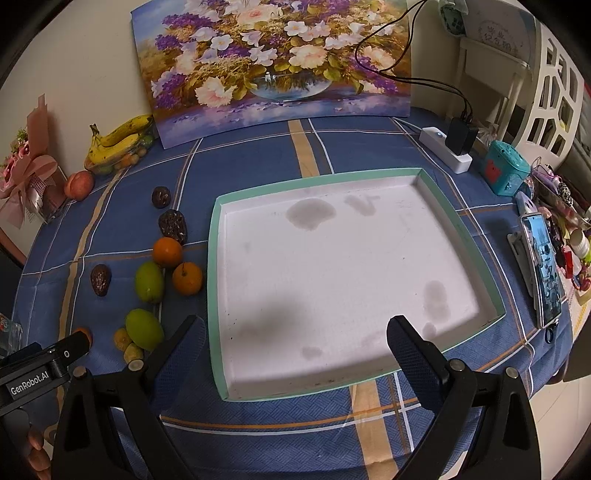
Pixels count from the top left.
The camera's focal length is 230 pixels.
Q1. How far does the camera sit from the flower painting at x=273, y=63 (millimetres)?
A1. 320 millimetres, roughly.

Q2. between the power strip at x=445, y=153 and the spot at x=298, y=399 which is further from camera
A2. The power strip at x=445, y=153, I'd say.

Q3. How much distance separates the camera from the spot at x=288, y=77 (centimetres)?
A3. The spot at x=288, y=77 sits about 34.4 centimetres away.

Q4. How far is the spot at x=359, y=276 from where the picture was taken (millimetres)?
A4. Close to 220 millimetres.

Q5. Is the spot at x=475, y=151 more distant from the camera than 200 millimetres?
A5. Yes.

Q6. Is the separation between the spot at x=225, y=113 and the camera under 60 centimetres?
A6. Yes.

